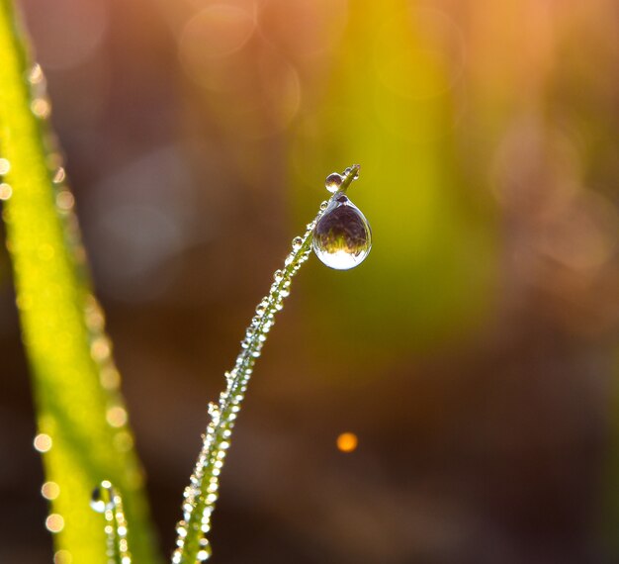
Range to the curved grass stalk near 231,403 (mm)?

51 mm

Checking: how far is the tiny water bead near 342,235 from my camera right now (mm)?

52 mm

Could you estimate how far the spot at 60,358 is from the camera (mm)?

62 mm

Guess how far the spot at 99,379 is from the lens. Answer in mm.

63 mm

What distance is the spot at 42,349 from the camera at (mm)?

62 mm

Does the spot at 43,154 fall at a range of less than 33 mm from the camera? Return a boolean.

false

